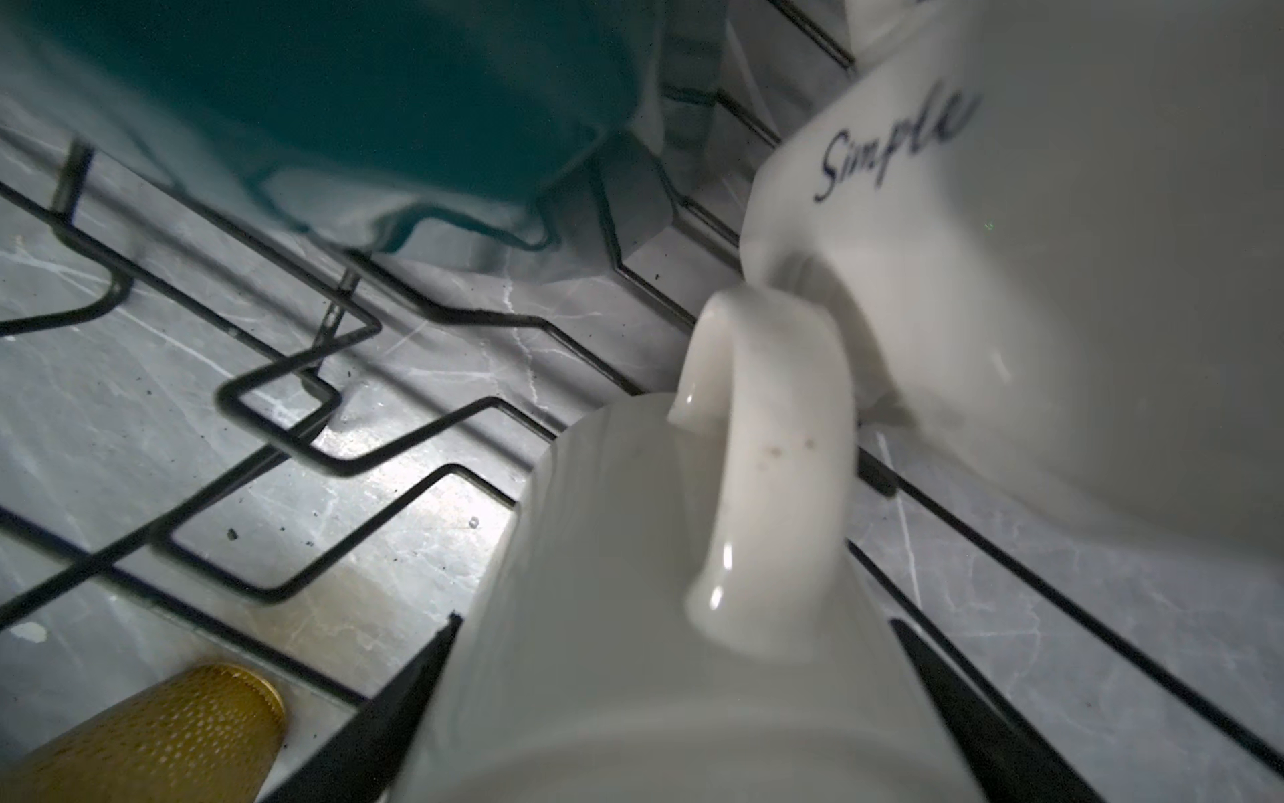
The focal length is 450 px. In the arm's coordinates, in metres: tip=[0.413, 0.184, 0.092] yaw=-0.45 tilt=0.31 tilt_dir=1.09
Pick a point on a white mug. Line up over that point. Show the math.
White mug: at (974, 165)
Where the gripper would land: (665, 497)
Offset right in the image ≈ 0.030 m
Offset up in the image ≈ 0.078 m
Image right, in the arm's axes = (cos(yaw), sin(yaw)) = (cos(-0.45), sin(-0.45)) = (0.900, -0.435)
Image up, in the arm's axes = (-sin(yaw), cos(yaw)) = (0.435, 0.900)
Move = offset right · image right + offset up · image up = 0.030 · (0.900, -0.435) + 0.078 · (0.435, 0.900) = (0.061, 0.057) m
New position = tip + move = (0.413, 0.184) + (0.061, 0.057) = (0.474, 0.241) m
Length of the move = √(0.061² + 0.057²) = 0.083 m
Lined up before the move (within 0.02 m)? 0.083 ≥ 0.02, so no
